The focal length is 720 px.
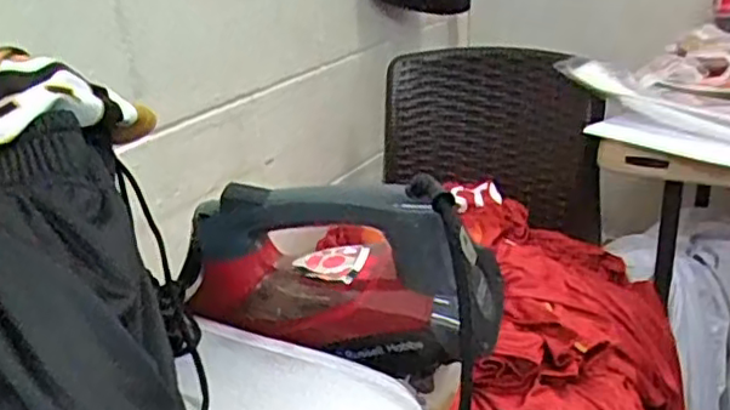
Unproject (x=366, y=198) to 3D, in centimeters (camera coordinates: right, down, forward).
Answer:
(0.1, -0.5, 53.3)

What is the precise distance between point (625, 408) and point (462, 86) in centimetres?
59.8

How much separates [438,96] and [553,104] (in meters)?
0.20

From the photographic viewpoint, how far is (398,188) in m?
1.25

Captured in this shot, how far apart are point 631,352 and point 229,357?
608 mm

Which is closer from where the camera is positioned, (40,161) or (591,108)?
(40,161)

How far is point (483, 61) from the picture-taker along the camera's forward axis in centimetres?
122.5

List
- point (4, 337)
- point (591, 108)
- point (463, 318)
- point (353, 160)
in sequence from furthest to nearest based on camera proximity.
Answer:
point (353, 160)
point (591, 108)
point (463, 318)
point (4, 337)

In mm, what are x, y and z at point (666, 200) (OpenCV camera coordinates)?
(393, -6, 945)

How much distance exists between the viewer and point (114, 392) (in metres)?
0.27

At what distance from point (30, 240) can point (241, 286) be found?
11.12 inches

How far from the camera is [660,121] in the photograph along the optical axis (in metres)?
1.07

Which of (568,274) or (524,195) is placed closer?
(568,274)

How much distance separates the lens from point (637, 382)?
3.014ft

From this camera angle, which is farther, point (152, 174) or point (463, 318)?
point (152, 174)

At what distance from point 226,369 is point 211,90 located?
0.55m

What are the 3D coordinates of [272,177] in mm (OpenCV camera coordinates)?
(-142, -42, 1109)

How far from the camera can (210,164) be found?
3.190ft

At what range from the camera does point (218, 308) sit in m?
0.58

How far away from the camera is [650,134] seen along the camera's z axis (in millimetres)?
1047

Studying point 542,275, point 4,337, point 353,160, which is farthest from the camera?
point 353,160

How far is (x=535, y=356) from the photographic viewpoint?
826mm

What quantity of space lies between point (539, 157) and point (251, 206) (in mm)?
831
